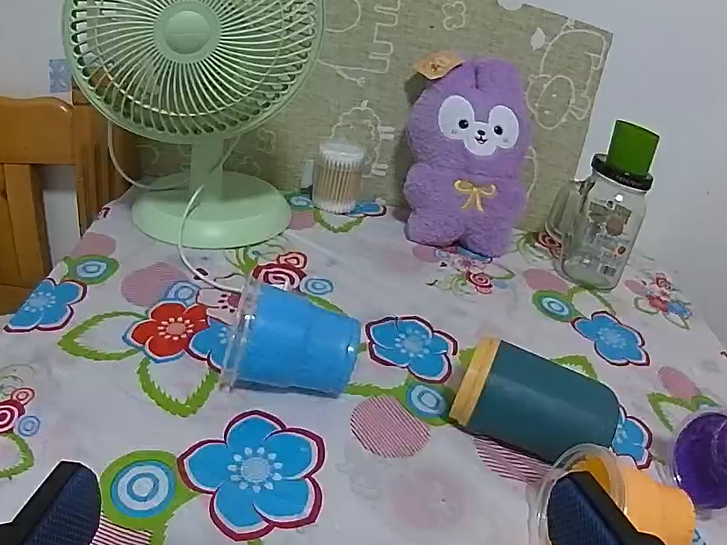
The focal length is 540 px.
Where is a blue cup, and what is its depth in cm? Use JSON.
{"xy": [288, 343], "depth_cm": 33.2}
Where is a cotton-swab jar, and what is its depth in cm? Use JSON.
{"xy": [341, 161], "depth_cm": 59.7}
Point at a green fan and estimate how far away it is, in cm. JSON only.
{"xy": [195, 10], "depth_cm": 35.9}
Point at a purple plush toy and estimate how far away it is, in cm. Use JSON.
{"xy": [469, 129], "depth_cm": 53.5}
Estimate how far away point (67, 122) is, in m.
0.578
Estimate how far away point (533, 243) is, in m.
0.636
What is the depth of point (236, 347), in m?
0.326
